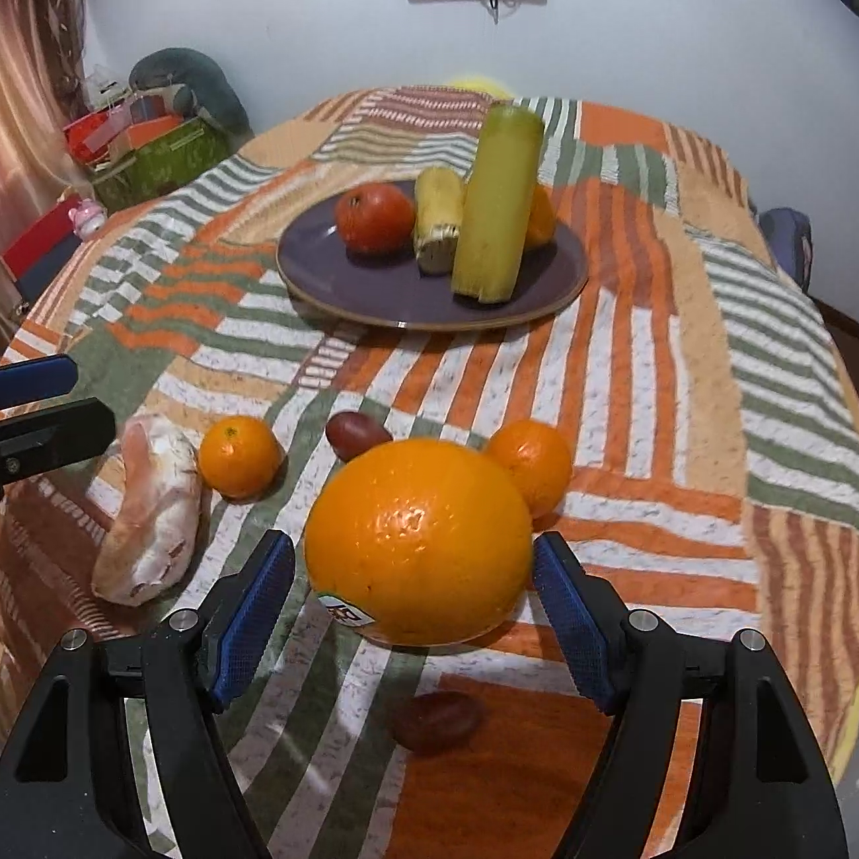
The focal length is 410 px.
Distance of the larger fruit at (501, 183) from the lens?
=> 0.172m
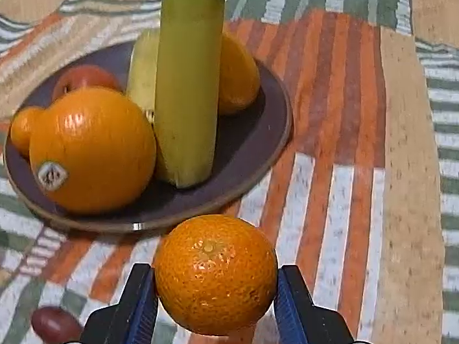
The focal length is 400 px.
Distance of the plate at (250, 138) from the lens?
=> 0.245m
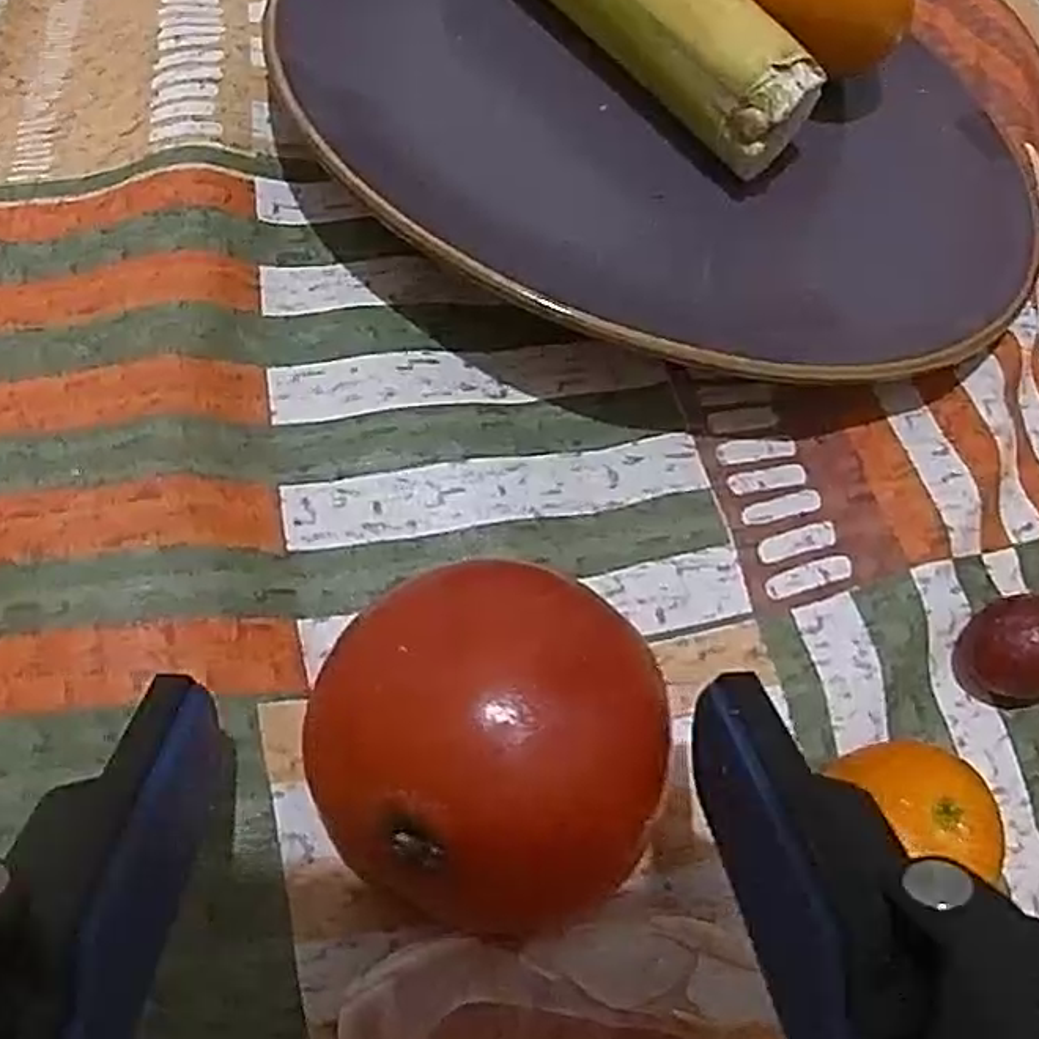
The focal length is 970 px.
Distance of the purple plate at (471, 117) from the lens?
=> 0.206m
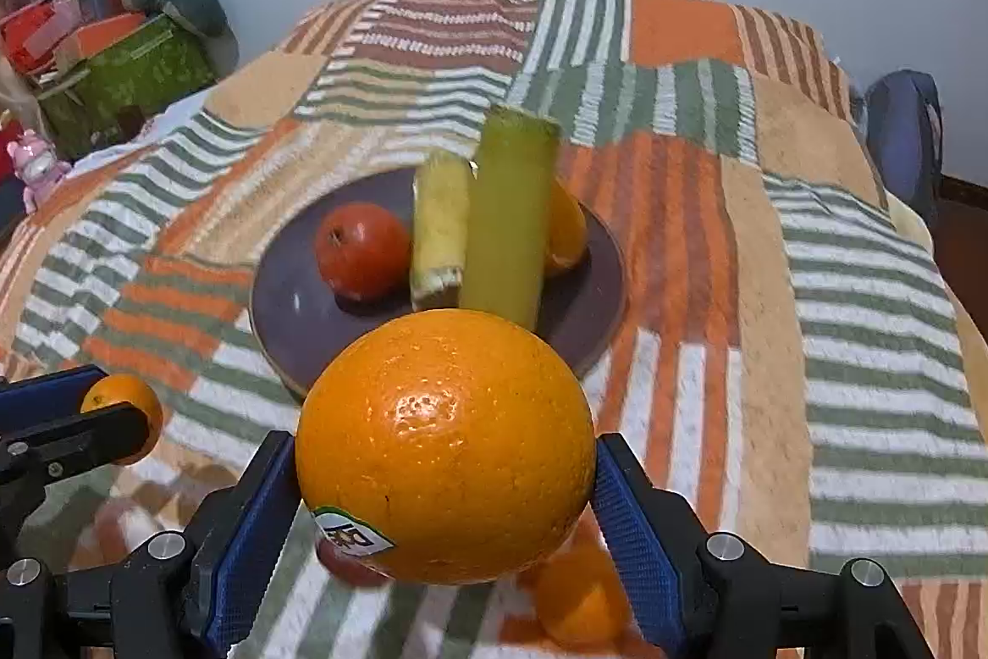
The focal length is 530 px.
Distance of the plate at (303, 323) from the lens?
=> 0.260m
